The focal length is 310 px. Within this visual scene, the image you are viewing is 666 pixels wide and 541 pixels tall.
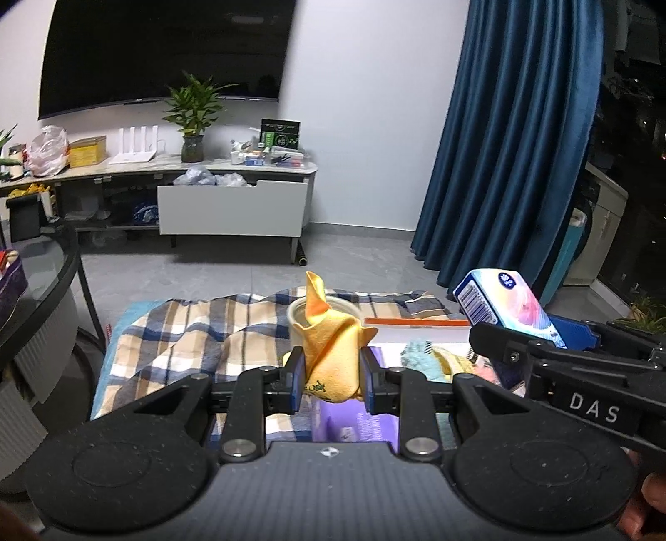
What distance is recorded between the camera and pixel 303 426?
12.87 inches

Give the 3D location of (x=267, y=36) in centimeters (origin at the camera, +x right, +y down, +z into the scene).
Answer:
(-30.4, -117.7, 110.5)

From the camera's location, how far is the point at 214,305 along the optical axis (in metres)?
0.482

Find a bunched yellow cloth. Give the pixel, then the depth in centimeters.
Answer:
(333, 349), 14.4 centimeters

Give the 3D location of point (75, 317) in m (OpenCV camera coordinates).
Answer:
(-0.615, 0.082, 0.557)

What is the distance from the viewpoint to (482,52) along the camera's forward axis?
106.1 cm

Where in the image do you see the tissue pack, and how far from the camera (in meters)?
(505, 298), 0.163 meters

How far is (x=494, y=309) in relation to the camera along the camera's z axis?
156 millimetres

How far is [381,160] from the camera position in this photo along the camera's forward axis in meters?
1.648

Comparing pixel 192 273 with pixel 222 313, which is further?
pixel 192 273

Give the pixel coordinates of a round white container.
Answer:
[296,338]

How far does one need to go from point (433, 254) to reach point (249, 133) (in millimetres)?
1167

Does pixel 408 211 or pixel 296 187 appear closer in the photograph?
pixel 296 187

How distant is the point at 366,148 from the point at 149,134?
116.1cm

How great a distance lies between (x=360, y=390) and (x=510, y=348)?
7.6 centimetres

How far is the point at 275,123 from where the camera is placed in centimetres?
133.7

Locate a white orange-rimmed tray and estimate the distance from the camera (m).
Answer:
[416,328], 0.477 m

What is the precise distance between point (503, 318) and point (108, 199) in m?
1.562

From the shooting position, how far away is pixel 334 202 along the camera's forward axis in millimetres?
1756

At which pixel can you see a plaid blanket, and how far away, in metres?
(187, 333), 0.414 metres

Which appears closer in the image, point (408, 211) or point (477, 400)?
point (477, 400)

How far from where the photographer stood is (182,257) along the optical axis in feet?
4.460
